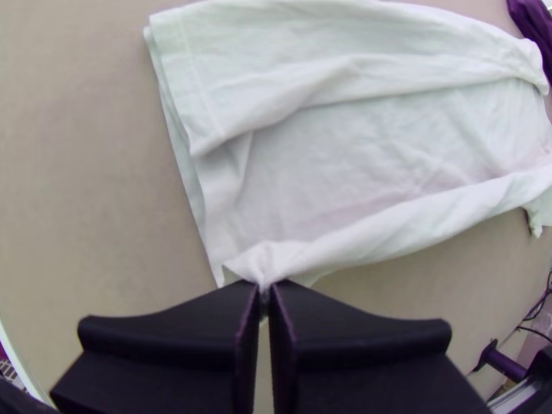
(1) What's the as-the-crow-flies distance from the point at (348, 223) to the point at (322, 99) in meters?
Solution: About 0.095 m
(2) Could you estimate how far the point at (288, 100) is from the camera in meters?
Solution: About 0.178 m
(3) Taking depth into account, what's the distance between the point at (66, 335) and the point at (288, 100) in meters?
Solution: About 0.268 m
